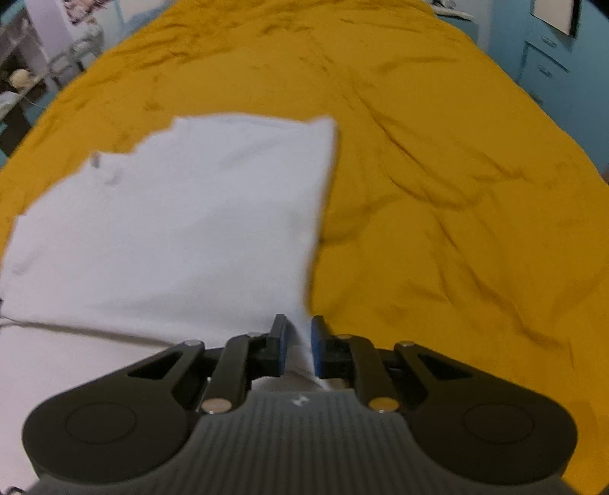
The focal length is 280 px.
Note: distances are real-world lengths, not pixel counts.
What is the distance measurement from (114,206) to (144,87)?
0.476 meters

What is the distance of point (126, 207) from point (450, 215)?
30.3cm

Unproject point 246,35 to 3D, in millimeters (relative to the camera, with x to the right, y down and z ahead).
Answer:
(-151, -601, 593)

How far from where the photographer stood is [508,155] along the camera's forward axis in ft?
0.716

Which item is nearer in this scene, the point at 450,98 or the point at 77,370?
the point at 77,370

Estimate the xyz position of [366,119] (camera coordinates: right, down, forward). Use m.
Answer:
(0.069, -0.147, 0.276)

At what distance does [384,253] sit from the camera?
188 mm

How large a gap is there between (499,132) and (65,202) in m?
0.565

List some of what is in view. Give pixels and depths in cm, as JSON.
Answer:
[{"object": "yellow bedspread", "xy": [457, 190], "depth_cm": 20.3}]

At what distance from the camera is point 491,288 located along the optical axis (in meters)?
0.156

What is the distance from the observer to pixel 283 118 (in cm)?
29.7

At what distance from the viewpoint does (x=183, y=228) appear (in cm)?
21.4

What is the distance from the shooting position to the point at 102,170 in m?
0.318

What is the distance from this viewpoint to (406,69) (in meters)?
0.342

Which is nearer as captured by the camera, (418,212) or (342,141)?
(418,212)

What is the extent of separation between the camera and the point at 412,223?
19.7 cm

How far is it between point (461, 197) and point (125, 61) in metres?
1.237

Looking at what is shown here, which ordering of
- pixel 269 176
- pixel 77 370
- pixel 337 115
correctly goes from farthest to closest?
pixel 337 115, pixel 269 176, pixel 77 370
